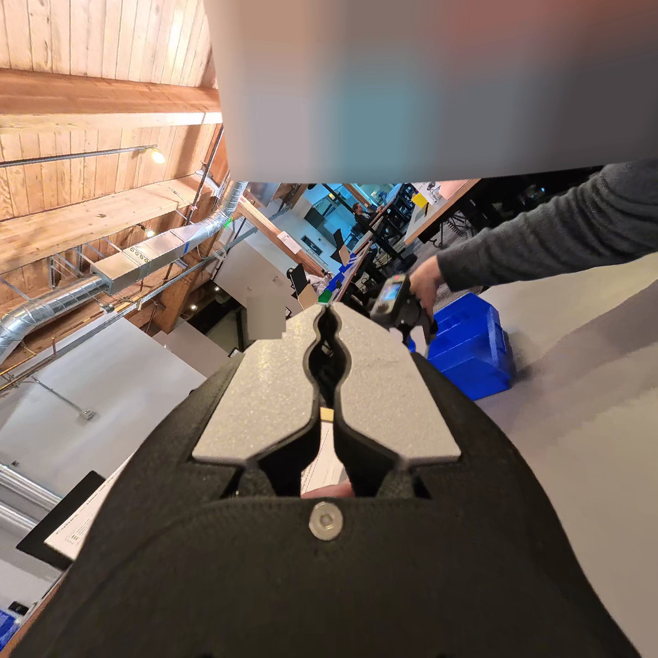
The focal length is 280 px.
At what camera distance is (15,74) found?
1.838m

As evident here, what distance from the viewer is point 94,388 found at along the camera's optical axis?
377.6cm

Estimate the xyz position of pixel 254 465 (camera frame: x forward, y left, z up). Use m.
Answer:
(0.062, 0.017, -0.031)

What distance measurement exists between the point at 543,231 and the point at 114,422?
4802mm

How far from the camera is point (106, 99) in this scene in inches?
87.62

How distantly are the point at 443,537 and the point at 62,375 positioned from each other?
5072 mm

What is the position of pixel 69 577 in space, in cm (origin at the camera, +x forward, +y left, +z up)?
(4.5, 4.3, -4.1)

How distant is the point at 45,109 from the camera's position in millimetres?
1836

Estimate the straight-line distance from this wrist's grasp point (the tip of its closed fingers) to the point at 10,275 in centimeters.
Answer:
441.9

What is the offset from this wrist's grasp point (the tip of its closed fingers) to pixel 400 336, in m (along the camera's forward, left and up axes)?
(0.397, -0.140, -0.026)

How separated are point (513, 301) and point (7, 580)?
409.6cm

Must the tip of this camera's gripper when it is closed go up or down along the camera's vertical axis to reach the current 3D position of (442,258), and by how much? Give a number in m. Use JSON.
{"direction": "up", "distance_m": 0.117}

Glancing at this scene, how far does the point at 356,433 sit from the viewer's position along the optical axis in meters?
0.068

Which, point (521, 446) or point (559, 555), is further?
point (521, 446)

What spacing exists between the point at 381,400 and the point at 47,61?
3364 millimetres

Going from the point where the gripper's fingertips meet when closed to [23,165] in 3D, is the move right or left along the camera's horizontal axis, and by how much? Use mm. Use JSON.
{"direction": "left", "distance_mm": 2537}

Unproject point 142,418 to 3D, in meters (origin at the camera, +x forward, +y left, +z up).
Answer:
(3.911, 2.643, -1.270)

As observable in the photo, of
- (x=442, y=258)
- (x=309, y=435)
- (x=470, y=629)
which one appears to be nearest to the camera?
(x=470, y=629)

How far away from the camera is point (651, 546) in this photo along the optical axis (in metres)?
0.253

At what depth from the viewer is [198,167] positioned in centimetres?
430.6

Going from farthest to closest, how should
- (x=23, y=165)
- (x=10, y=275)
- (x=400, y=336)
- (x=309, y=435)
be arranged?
(x=10, y=275) > (x=23, y=165) > (x=400, y=336) > (x=309, y=435)

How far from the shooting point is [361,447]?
67 mm

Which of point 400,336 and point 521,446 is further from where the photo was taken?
point 400,336

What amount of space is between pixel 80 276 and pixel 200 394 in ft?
15.544

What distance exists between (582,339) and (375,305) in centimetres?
33.1

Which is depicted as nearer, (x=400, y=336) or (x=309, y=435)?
(x=309, y=435)

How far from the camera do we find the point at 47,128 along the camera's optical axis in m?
1.893
